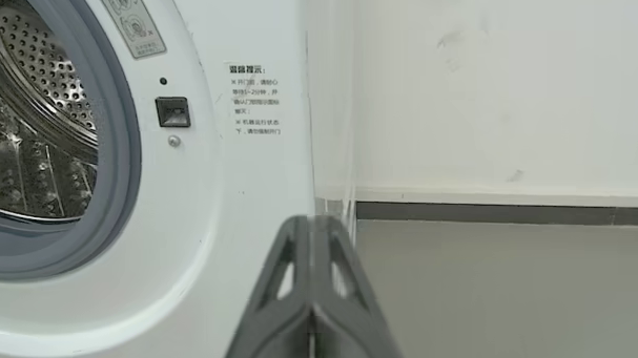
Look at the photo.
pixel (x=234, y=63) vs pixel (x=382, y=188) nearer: pixel (x=234, y=63)
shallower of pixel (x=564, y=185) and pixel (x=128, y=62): pixel (x=128, y=62)
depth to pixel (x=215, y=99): 336 millimeters
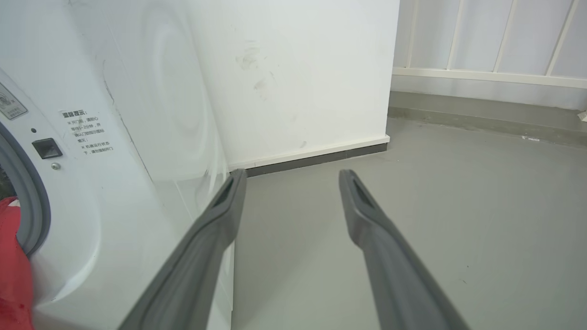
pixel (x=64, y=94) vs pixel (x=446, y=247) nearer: pixel (x=64, y=94)
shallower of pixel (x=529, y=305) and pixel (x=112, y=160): pixel (x=112, y=160)
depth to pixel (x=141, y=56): 299 millimeters
